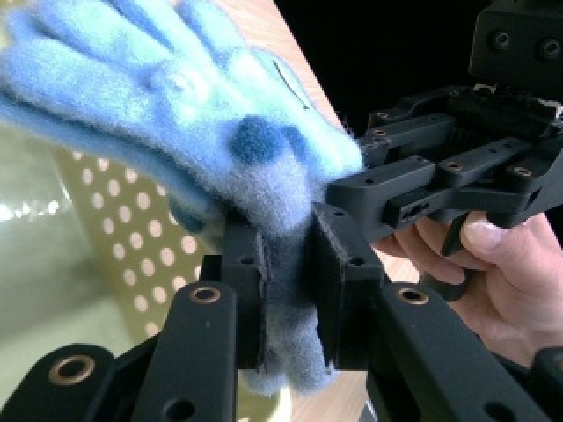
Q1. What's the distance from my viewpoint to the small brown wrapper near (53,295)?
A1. I can't spot any small brown wrapper.

